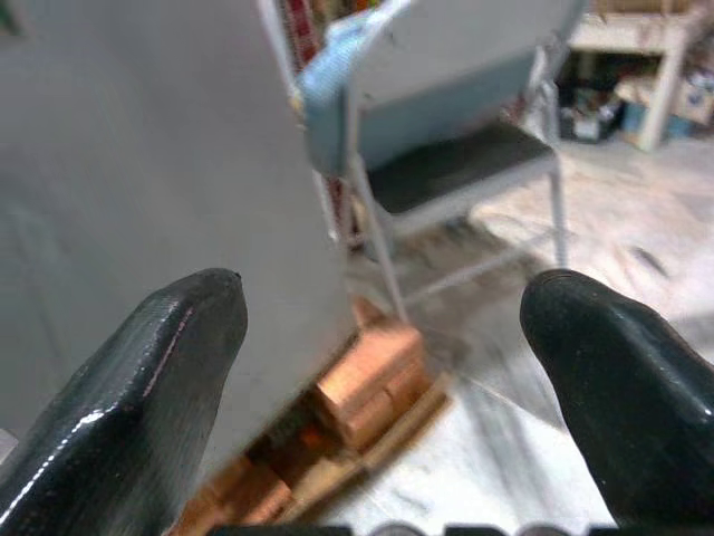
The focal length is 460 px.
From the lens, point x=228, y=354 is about 9 cm away.
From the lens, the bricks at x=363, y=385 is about 78 cm away.
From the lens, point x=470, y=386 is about 95 cm away.
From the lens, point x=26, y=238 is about 40 cm away.
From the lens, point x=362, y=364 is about 81 cm away.
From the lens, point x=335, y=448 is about 88 cm away.
